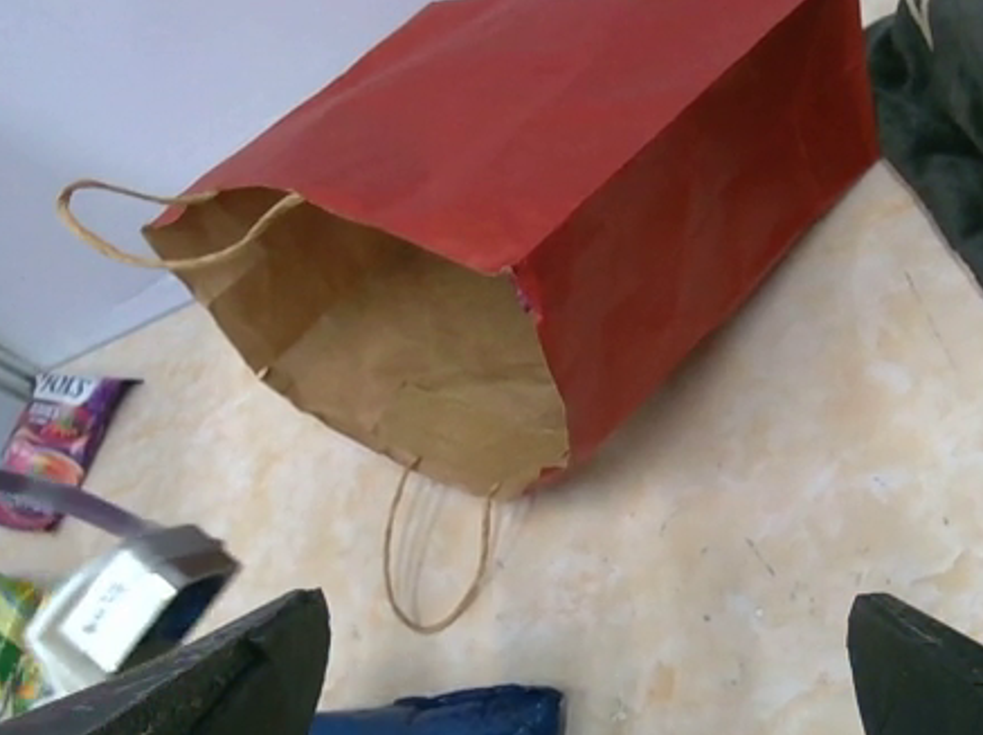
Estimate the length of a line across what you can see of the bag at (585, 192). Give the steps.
True span ≈ 39.8 cm
Edge pixels: (248, 361), (862, 55)
Apparent span = √((862 - 248)² + (361 - 55)²) = 686 px
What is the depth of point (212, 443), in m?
0.688
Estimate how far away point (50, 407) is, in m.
0.775
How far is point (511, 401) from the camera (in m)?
0.534
